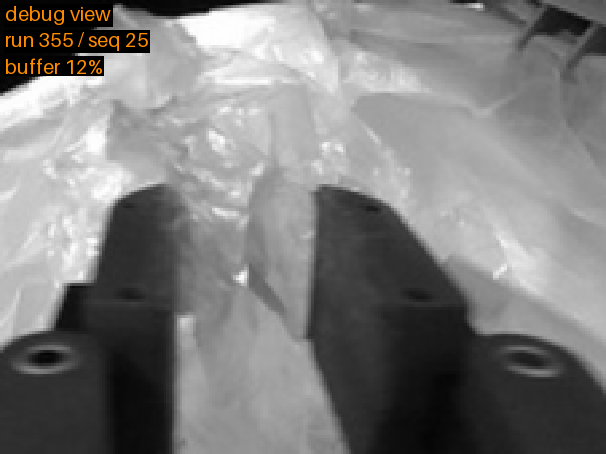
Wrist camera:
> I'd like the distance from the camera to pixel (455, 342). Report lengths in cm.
Depth: 8.1 cm.
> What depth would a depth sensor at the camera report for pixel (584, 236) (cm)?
18.7 cm or so.
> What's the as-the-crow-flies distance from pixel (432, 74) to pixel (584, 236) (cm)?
Looks like 5.6 cm.
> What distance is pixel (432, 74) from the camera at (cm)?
About 19.9 cm.
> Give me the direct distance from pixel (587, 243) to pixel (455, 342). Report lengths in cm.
roughly 11.8 cm
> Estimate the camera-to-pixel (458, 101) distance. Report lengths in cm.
Depth: 19.5 cm.
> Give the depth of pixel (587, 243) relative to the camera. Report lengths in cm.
I'd say 18.7 cm.
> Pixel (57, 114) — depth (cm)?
Maybe 20.1 cm.
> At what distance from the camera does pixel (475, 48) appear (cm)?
19.8 cm from the camera.
